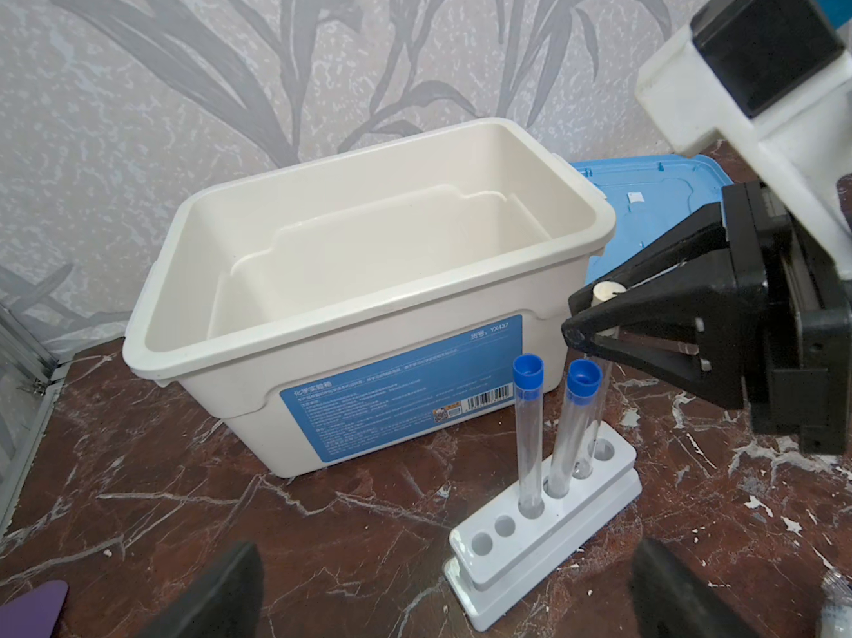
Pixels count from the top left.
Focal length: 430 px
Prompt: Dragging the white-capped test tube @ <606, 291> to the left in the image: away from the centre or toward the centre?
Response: toward the centre

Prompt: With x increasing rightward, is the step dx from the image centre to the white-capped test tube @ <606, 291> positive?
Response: yes

